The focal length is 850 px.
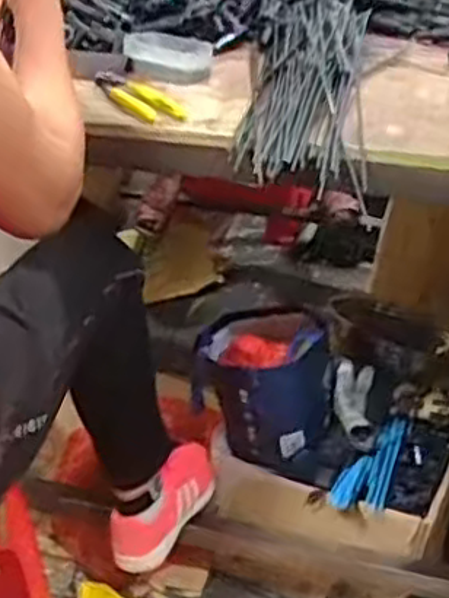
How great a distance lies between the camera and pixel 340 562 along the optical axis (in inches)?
47.02

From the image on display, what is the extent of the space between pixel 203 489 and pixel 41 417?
0.54 metres

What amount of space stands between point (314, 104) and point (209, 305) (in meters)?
1.21

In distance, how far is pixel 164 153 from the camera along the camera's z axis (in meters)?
0.92

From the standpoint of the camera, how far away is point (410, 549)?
1.18 metres

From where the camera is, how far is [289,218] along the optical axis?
211.4 centimetres

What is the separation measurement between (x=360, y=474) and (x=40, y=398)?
1.935 ft

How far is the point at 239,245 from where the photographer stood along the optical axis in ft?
7.70

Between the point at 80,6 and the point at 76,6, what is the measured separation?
0.01 meters

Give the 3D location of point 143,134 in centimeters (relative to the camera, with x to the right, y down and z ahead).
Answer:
(-8.8, -17.4, 91.8)

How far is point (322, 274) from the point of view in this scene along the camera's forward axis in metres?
2.20

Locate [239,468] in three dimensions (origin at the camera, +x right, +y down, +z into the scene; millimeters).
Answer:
(20, 245, 1228)

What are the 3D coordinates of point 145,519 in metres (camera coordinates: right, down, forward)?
(-0.107, 0.298, 1.131)

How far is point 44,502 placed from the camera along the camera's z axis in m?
1.22

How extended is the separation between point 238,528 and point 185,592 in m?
0.17

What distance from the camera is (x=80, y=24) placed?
1.10 metres

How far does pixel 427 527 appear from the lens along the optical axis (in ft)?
3.75
